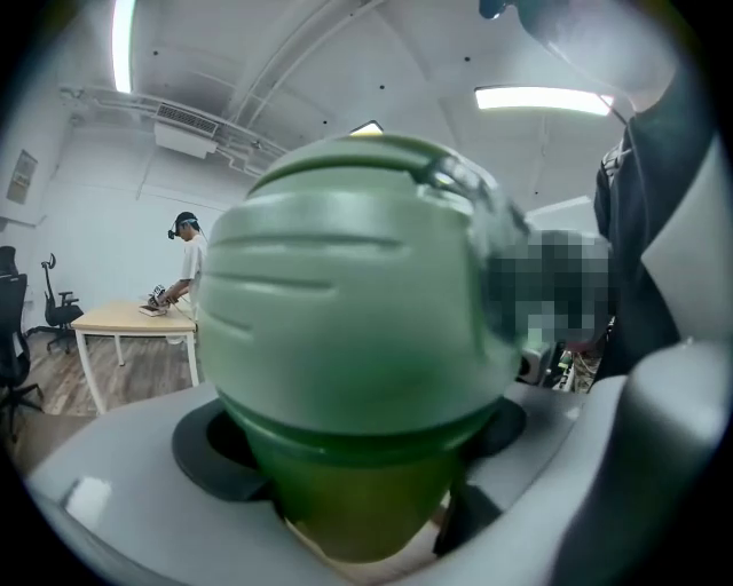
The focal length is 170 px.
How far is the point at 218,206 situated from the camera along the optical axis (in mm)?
2268

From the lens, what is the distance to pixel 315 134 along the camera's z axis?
235.1cm

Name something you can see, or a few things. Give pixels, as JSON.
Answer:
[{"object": "green travel cup", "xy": [351, 515]}, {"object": "pale green domed lid", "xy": [343, 309]}, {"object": "person", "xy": [189, 260]}, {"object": "light wooden table", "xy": [132, 319]}]

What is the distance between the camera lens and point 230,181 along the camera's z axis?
2312mm

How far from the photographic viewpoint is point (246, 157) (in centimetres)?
198.5
